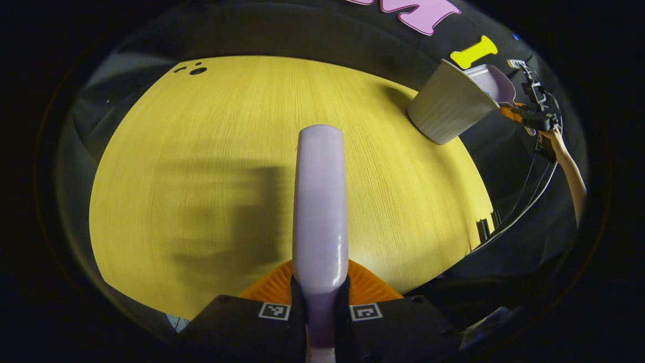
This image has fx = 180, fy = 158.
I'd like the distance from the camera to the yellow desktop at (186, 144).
7.9 inches

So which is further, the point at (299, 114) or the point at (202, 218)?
the point at (299, 114)

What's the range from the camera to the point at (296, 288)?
3.6 inches

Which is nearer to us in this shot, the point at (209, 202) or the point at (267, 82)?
the point at (209, 202)

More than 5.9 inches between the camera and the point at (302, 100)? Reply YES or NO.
YES

